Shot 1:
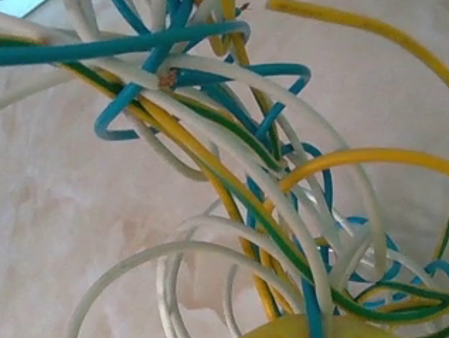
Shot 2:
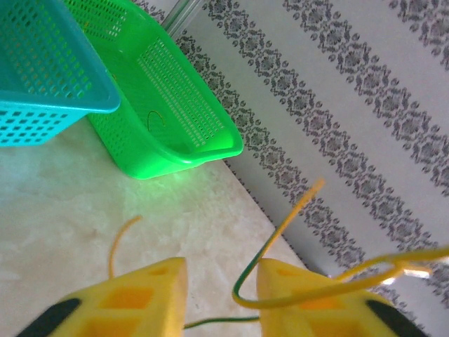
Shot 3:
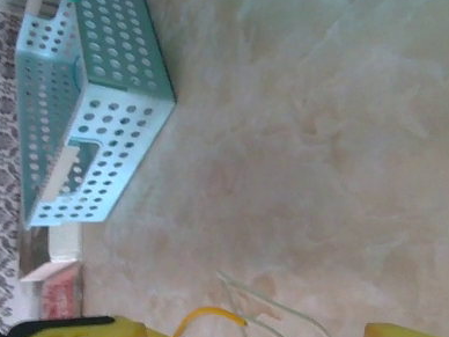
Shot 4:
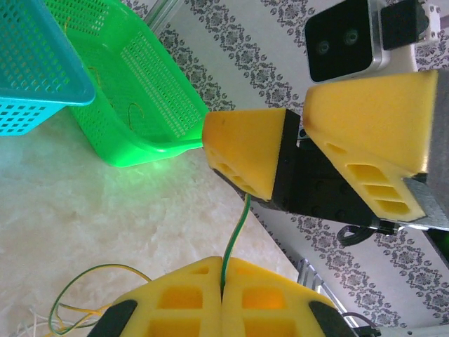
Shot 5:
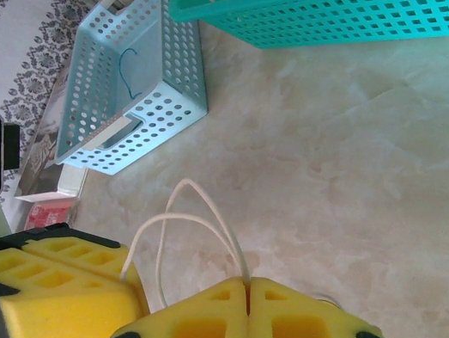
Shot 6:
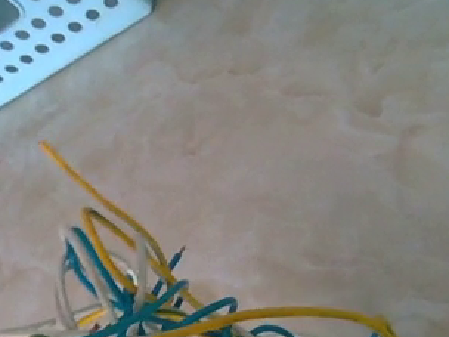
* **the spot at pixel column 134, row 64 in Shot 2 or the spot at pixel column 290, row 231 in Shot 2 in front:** the spot at pixel column 134, row 64 in Shot 2
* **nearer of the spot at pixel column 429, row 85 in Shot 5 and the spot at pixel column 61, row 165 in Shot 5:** the spot at pixel column 429, row 85 in Shot 5
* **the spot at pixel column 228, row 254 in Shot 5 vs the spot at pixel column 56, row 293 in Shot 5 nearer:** the spot at pixel column 56, row 293 in Shot 5
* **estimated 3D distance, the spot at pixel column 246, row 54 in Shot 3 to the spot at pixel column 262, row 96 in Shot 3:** 40 millimeters
